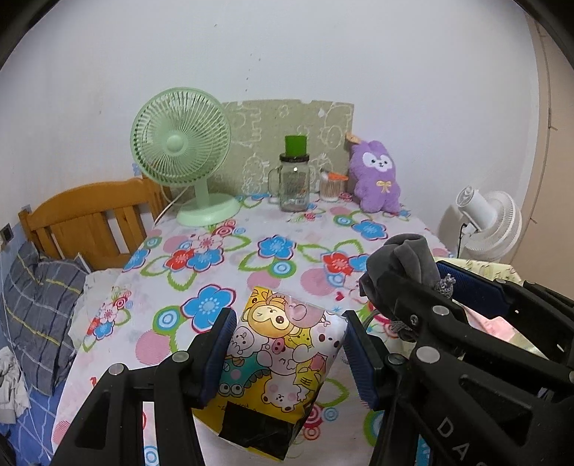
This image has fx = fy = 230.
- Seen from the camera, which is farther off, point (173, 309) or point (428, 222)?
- Point (428, 222)
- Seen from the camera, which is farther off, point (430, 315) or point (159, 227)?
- Point (159, 227)
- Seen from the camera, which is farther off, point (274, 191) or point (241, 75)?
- Point (274, 191)
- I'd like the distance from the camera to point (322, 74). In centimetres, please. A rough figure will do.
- Approximately 52 centimetres
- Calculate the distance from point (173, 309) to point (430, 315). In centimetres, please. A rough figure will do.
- Approximately 33 centimetres
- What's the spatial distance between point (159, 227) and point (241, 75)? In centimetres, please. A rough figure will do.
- Approximately 46 centimetres
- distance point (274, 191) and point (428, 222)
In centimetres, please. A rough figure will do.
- Approximately 61 centimetres
